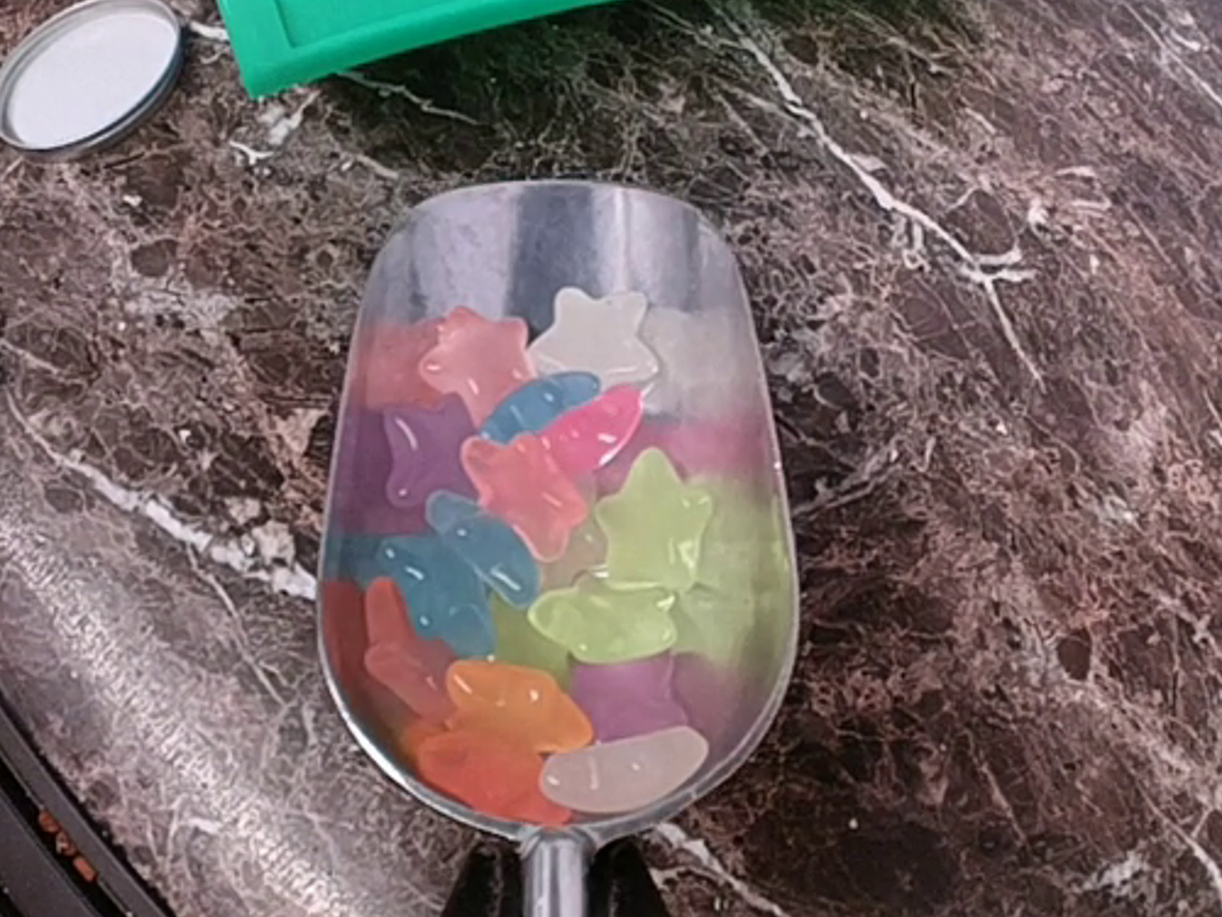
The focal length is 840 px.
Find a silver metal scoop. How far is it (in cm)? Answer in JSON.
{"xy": [492, 253], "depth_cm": 12.6}
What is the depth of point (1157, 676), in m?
0.228
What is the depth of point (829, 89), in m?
0.295
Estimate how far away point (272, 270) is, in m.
0.257
